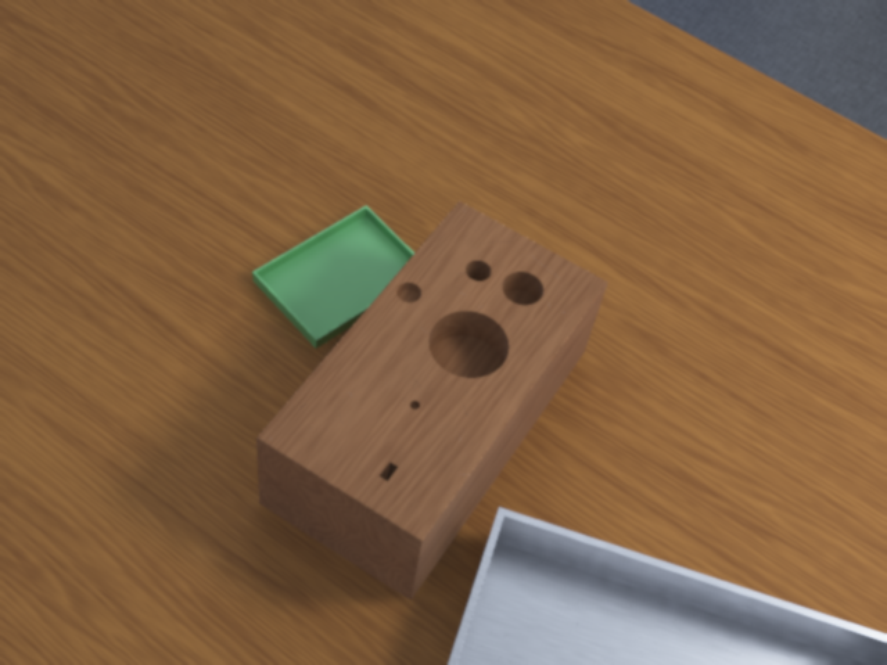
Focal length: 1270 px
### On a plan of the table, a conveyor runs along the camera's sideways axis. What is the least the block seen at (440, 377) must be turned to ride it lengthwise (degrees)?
58

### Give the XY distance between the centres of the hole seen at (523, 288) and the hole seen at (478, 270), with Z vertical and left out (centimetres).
2.9

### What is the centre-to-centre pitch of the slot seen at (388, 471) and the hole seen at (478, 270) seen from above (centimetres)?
14.7

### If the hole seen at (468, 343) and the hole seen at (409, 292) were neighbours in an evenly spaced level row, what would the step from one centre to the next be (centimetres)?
4.9

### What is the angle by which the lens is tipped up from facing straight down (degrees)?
35

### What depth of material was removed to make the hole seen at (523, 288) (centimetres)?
1.8

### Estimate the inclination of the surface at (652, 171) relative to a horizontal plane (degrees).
0

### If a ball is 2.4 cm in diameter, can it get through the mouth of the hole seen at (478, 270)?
no

